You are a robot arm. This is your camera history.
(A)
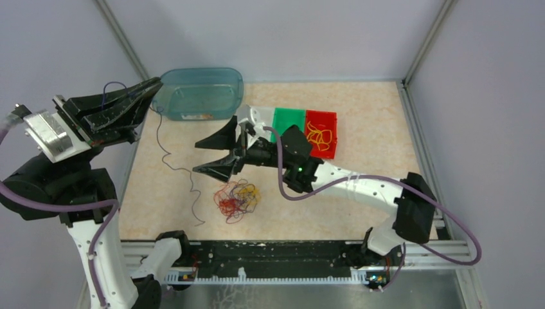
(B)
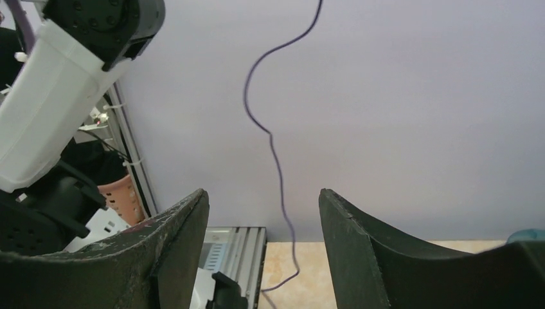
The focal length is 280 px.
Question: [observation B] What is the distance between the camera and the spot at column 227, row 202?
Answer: 716 millimetres

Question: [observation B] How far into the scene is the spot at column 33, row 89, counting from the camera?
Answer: 235 millimetres

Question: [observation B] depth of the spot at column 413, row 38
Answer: 506 millimetres

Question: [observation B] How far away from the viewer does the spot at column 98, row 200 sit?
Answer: 350 millimetres

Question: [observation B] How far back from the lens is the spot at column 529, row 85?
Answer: 523 millimetres

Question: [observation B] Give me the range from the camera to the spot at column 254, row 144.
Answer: 631 millimetres

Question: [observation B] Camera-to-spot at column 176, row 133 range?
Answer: 635 millimetres

